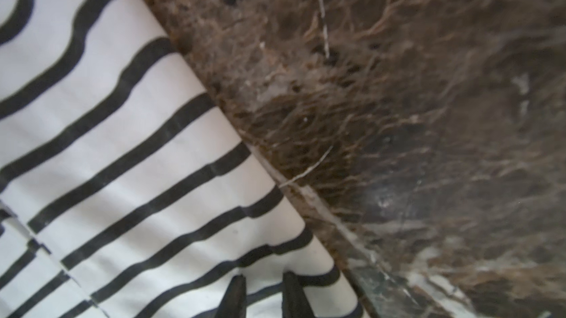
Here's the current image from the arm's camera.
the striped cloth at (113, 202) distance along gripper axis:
0.6 cm
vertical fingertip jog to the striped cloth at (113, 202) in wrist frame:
Up by 3.6 cm
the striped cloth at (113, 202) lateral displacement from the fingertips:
Left by 5.7 cm
